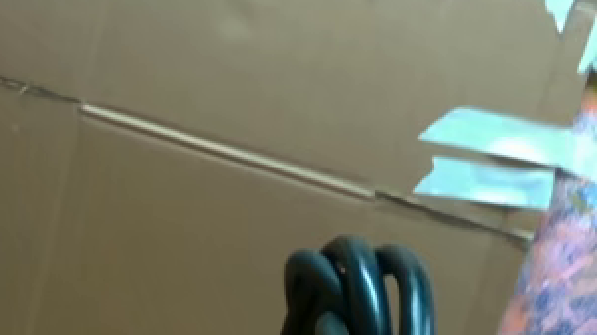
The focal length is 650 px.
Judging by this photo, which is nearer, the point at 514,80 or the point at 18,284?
the point at 514,80

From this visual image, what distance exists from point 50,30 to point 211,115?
8.38 inches

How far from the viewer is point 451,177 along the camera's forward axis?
828 millimetres

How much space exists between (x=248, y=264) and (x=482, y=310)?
12.62 inches

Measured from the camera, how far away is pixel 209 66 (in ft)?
2.733

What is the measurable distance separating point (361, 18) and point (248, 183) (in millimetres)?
250

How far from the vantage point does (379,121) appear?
0.828 metres

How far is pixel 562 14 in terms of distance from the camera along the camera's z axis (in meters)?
0.802

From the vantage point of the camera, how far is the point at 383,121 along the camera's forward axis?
0.828 metres

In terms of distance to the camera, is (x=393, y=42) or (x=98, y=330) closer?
(x=393, y=42)

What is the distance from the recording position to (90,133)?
0.847m

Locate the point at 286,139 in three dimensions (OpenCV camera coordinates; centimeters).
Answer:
(-1.2, -3.4, 83.7)

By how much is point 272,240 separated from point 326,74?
224 mm

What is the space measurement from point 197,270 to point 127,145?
0.180 meters

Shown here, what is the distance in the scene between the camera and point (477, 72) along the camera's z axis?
2.675 feet

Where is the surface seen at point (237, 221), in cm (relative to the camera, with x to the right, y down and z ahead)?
(-7.7, 7.1, 84.9)

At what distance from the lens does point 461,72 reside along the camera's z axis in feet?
2.679

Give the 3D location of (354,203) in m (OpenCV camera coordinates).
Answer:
(0.074, 0.047, 0.839)

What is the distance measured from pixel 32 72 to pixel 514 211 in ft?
2.063

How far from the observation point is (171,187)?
0.849m
